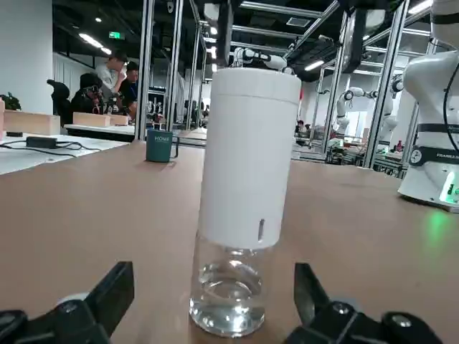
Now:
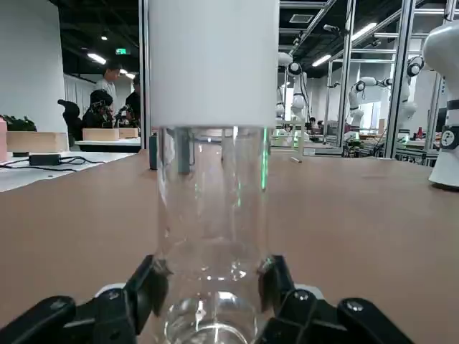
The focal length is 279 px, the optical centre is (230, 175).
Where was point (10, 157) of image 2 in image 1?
[4, 136]
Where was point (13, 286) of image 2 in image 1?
[53, 253]
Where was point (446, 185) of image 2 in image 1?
[413, 198]
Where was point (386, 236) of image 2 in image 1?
[354, 236]
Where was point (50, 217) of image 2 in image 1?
[65, 199]
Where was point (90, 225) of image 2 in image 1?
[103, 209]
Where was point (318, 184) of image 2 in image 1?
[301, 187]
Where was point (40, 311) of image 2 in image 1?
on the gripper
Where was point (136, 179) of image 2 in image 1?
[135, 169]
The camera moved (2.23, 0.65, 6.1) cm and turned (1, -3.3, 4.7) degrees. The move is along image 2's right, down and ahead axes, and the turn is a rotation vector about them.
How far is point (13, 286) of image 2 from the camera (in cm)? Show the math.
Match in image 1: (53, 253)
Lens distortion: small
Without the rotation = (53, 253) rotated by (-1, 3.3, -4.7) degrees = (81, 269)
Disparity in x = 81 - 13 = 68 px
Pixels from centre = 81 - 230 = -149 px
Depth = (focal length · move right - pixels from centre · move ahead) / disparity = (279 · 2.23 - (-149) · 6.1) / 68 = (622.17 - (-908.9)) / 68 = 1531.07 / 68 = 22.5 cm
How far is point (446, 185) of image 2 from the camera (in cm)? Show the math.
Match in image 1: (413, 198)
Lens distortion: small
Without the rotation = (413, 198) rotated by (-1, 3.3, -4.7) degrees = (439, 188)
Disparity in x = 439 - 446 = -7 px, too small to triangulate
Estimated depth ≈ 65.4 cm
